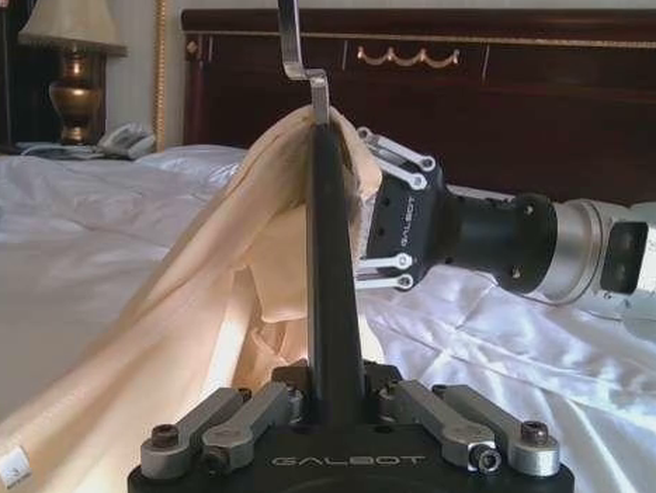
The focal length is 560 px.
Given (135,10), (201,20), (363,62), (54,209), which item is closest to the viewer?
(54,209)

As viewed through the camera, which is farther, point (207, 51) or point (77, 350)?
point (207, 51)

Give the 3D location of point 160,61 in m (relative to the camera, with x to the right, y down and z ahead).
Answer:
(-0.724, -0.803, 2.365)

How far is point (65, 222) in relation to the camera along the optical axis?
44.22 inches

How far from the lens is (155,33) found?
2.37 meters

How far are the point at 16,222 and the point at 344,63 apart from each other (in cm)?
121.8

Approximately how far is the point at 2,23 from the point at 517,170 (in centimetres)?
303.1

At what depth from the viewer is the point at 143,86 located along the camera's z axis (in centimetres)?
246.3

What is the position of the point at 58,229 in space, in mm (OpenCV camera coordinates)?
(-530, -33, 1062)

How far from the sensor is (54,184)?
4.137 ft

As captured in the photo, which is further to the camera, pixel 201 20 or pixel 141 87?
pixel 141 87

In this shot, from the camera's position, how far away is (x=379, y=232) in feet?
1.20

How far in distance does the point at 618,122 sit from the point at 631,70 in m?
0.13

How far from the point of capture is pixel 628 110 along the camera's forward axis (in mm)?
1489

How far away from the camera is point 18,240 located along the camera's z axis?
95.8cm

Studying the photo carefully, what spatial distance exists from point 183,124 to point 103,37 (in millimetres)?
485

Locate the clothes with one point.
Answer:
[187, 326]

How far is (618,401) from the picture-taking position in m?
0.60

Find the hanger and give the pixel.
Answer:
[288, 11]
